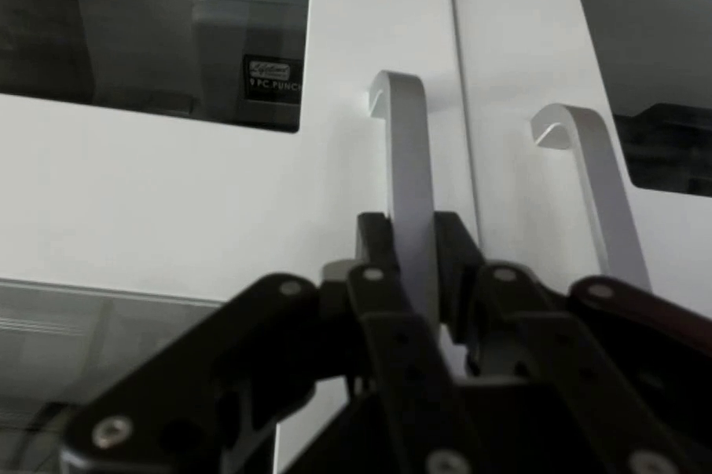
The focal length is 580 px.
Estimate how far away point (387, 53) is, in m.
0.239
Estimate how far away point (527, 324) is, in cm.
10.2
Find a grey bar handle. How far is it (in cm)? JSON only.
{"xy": [398, 100], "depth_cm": 19.5}
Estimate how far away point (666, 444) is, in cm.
7.3
